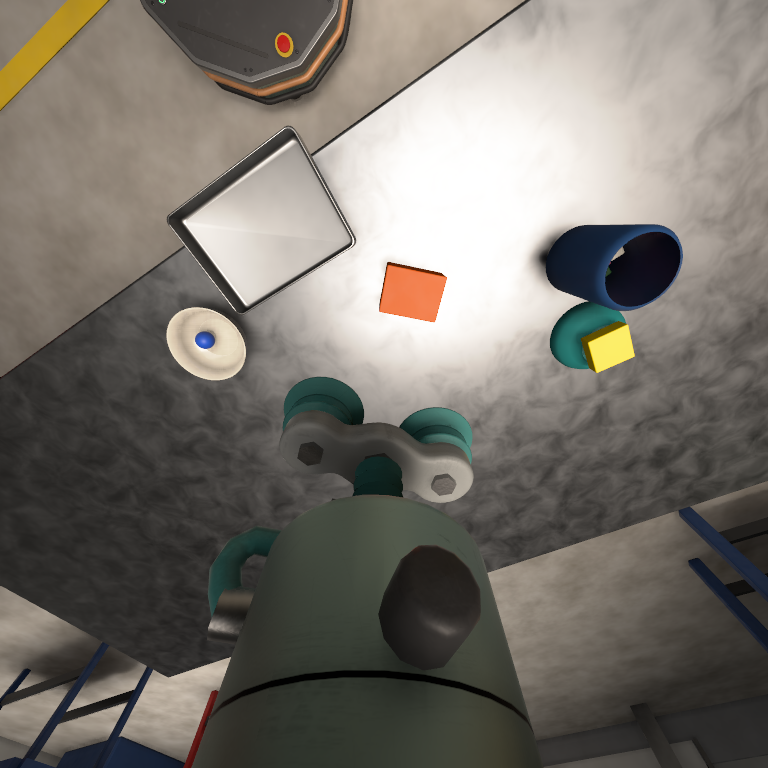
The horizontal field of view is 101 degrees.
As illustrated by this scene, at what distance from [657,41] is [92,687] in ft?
17.01

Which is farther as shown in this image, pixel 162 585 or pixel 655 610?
pixel 655 610

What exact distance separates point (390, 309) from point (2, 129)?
167.5 centimetres

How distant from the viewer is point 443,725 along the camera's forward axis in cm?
3.6

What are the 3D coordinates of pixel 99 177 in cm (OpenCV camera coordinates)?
(-105.6, -76.6, 116.8)

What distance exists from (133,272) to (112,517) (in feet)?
3.44

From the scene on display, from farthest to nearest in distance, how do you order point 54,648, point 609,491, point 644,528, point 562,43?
1. point 54,648
2. point 644,528
3. point 609,491
4. point 562,43

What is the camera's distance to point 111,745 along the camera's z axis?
7.576 feet

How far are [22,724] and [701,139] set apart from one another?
6.48 m

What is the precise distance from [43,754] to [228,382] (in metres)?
6.42

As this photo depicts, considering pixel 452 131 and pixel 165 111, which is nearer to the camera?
pixel 452 131

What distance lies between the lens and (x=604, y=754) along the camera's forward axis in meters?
3.29

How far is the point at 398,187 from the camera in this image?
0.45 metres

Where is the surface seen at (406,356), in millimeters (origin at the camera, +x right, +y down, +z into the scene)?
(41, -50, 571)

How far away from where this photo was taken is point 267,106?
108.0 cm

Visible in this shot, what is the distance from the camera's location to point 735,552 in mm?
1668

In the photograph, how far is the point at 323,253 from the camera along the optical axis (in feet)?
1.61

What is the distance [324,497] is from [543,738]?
5.09 meters

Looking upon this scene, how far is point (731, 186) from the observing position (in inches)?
17.94

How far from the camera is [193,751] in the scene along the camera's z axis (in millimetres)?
2641

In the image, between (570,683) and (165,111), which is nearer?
(165,111)

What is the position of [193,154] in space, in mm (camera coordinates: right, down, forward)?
(-689, -830, 1139)

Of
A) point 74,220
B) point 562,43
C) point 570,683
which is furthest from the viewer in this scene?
point 570,683
